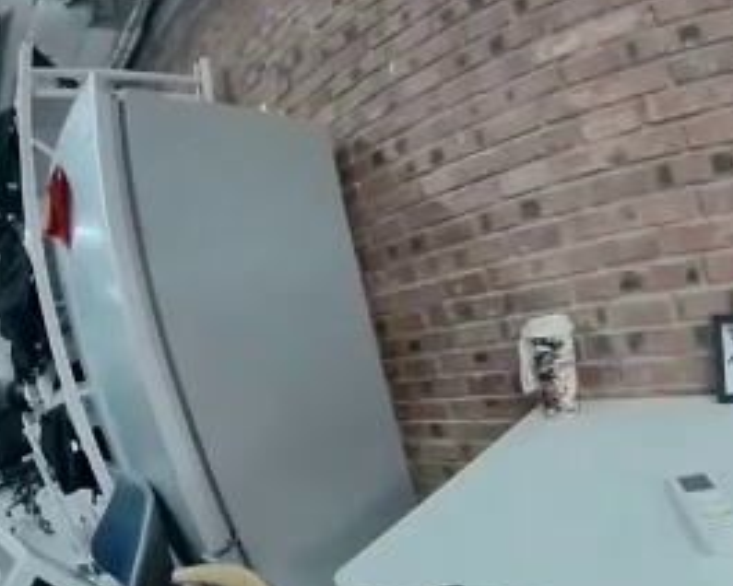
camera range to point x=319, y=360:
91 cm
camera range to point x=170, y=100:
77 cm
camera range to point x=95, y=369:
89 cm
